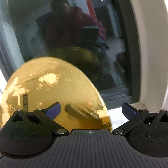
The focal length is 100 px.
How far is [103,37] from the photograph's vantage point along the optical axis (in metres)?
0.22

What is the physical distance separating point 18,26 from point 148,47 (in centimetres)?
37.7

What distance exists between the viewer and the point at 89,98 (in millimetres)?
157

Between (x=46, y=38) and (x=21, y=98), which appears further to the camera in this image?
(x=46, y=38)

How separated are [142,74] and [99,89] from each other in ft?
0.47

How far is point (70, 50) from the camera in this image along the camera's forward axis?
251mm

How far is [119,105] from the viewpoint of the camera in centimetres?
32.0

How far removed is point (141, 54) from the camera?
217 mm

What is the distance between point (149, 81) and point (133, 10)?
197 millimetres

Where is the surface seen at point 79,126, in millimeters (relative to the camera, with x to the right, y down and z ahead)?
(-8, 69, 148)

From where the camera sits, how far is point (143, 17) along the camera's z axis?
0.489 feet

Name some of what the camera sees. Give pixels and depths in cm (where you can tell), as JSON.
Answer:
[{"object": "dark window pane", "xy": [66, 42]}, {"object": "pale sill", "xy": [117, 115], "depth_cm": 31.1}]

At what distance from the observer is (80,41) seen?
0.770ft

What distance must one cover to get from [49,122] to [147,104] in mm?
310

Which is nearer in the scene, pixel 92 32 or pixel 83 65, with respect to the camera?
pixel 92 32

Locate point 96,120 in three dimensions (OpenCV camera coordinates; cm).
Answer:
(1.9, 5.8, 14.4)

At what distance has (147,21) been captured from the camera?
147mm

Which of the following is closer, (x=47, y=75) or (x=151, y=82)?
(x=47, y=75)
